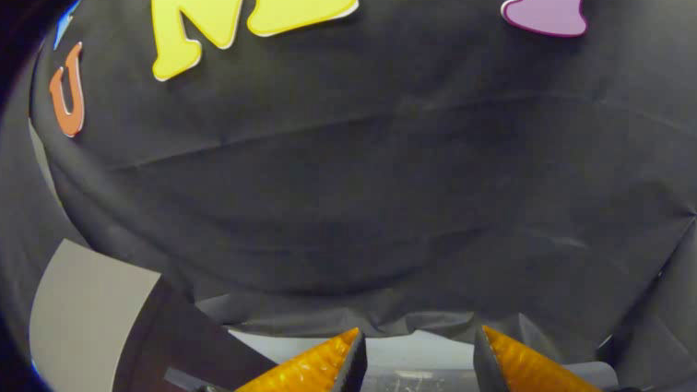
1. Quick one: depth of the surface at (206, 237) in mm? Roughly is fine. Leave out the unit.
706
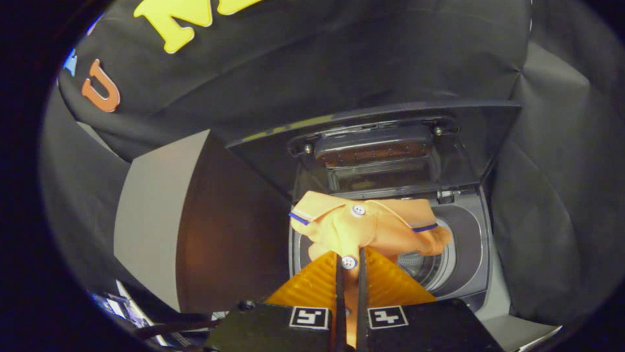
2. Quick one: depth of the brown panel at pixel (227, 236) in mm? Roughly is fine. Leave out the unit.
311
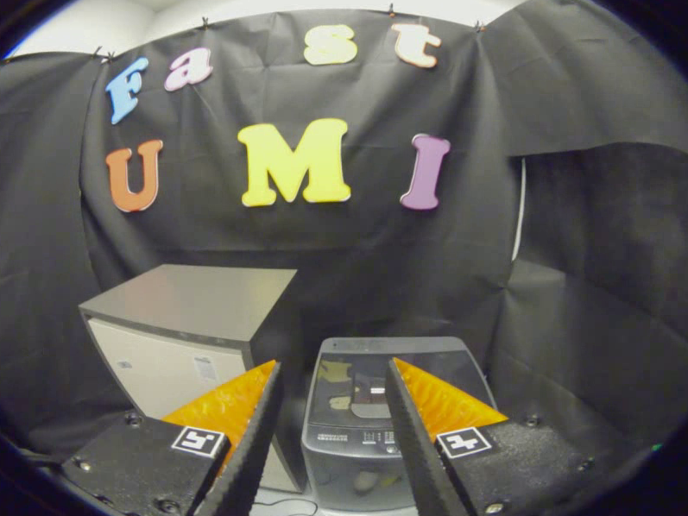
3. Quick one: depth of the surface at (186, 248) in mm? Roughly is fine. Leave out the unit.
757
